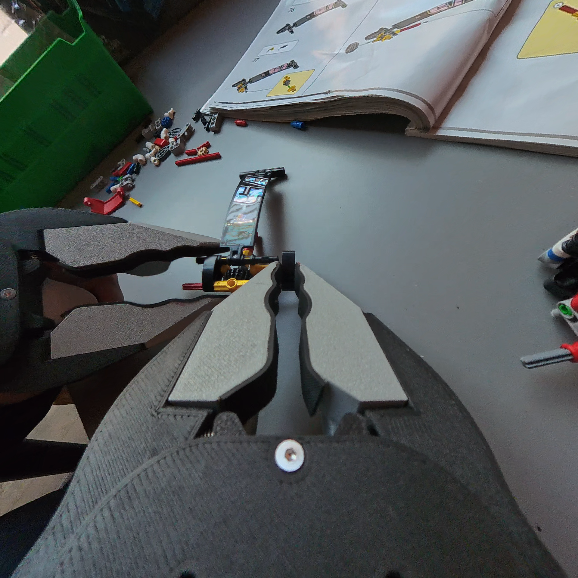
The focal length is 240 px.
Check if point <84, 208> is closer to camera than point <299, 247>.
No.

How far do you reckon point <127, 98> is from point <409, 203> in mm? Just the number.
398

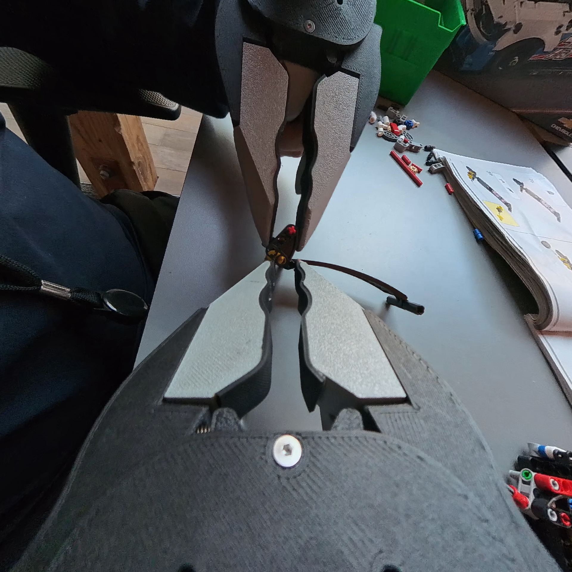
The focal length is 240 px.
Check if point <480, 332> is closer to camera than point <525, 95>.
Yes.

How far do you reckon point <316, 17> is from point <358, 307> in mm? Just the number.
152

